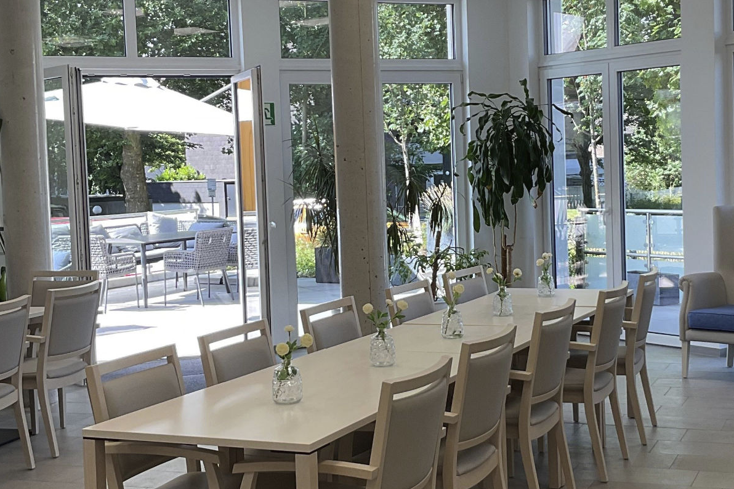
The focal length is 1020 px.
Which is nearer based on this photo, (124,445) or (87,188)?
(124,445)

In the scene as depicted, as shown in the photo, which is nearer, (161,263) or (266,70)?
(266,70)

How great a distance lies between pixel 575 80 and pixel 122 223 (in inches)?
279

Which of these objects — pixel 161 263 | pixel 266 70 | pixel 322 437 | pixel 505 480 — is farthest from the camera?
pixel 161 263

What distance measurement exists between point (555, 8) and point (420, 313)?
475 cm

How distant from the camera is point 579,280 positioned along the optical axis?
963 cm

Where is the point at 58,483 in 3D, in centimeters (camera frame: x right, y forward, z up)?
(-162, 548, -126)

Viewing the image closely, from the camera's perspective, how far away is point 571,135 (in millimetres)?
9563

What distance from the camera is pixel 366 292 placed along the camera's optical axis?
660 centimetres

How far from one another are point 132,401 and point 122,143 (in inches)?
458

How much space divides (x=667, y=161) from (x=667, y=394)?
267 centimetres

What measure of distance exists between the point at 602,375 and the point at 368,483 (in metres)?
2.53

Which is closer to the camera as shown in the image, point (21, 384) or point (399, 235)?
point (21, 384)

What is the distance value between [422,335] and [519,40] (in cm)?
533

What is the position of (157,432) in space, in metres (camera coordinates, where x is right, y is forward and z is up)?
(-0.64, 3.18, -0.58)

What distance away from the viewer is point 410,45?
969cm

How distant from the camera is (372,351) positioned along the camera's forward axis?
4.20 m

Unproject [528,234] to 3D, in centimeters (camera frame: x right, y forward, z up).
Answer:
(155, 977, 10)

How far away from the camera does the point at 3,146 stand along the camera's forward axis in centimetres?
763

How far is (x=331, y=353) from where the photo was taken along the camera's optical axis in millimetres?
4573

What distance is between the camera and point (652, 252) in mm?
8970

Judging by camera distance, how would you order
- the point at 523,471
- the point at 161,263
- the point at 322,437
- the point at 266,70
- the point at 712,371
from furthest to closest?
1. the point at 161,263
2. the point at 266,70
3. the point at 712,371
4. the point at 523,471
5. the point at 322,437

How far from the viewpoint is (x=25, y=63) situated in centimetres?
758
